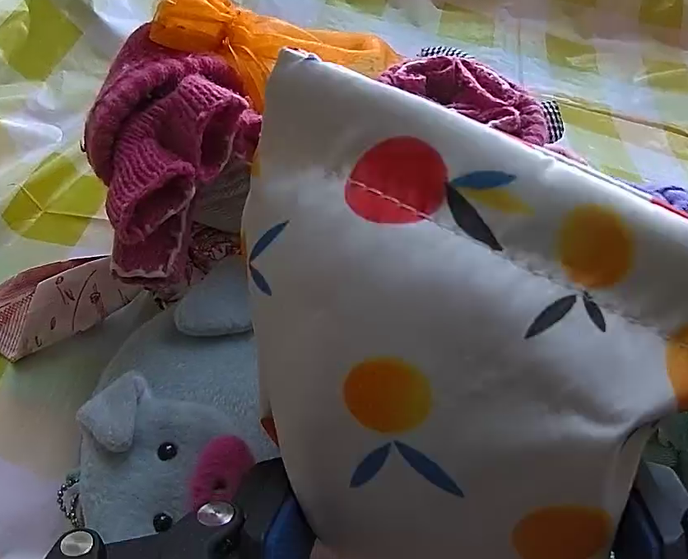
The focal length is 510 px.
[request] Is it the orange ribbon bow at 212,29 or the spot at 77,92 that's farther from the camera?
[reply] spot at 77,92
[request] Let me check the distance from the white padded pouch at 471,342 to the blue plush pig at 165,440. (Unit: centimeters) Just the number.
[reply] 10.7
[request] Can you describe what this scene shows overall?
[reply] A white fabric item printed with red and orange fruit shapes is held up close to the camera by a dark gripper. Behind it are a pale blue-grey plush animal with a pink snout, some dark pink knitted material and sheer orange ribbon. Everything is set over a yellow-green and white checked cloth.
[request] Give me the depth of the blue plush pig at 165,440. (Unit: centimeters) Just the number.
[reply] 14.0
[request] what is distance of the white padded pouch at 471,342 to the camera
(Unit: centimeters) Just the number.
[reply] 7.0
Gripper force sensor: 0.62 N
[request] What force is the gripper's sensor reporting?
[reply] The gripper's force sensor is reporting 0.62 N.
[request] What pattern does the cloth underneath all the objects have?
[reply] Yellow-green and white checks
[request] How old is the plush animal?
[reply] Can't tell from the photo
